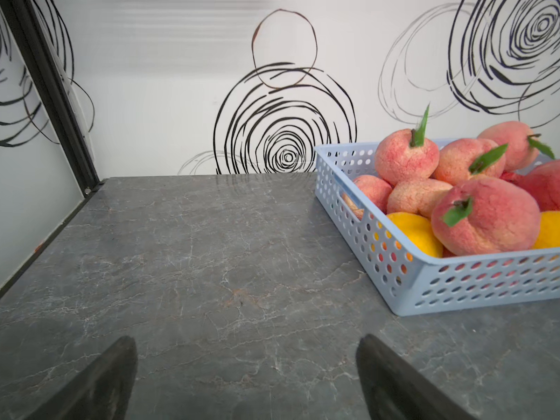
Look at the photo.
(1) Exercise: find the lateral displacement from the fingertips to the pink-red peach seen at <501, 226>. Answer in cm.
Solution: 20.3 cm to the right
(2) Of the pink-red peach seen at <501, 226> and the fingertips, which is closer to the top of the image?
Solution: The pink-red peach seen at <501, 226>
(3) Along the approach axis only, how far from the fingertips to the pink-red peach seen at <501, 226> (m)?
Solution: 0.099 m
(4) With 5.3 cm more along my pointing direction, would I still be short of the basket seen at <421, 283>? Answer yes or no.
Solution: Yes
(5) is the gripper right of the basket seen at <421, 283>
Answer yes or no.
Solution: No
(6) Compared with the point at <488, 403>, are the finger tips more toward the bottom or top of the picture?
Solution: Top
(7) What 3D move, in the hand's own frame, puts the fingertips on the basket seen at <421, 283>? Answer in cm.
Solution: 15.2 cm to the right; 5.5 cm down; 9.2 cm forward
